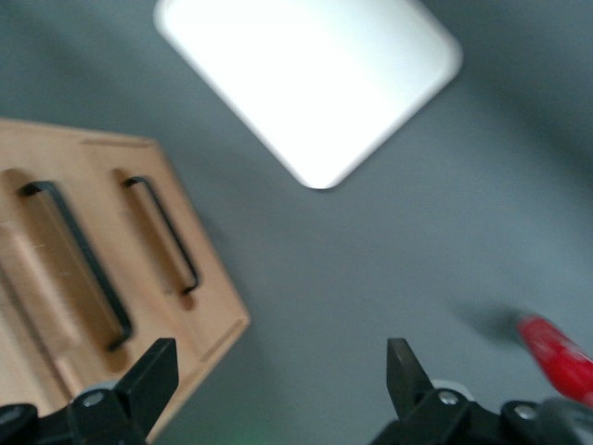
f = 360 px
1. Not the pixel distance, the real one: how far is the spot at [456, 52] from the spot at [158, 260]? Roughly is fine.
47 centimetres
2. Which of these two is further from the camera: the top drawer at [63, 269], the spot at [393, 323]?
The spot at [393, 323]
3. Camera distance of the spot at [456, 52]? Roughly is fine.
47 centimetres
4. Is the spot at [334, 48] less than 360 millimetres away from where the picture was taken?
Nope
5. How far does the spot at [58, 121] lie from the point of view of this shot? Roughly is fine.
63 centimetres
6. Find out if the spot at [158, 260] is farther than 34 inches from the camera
Nope
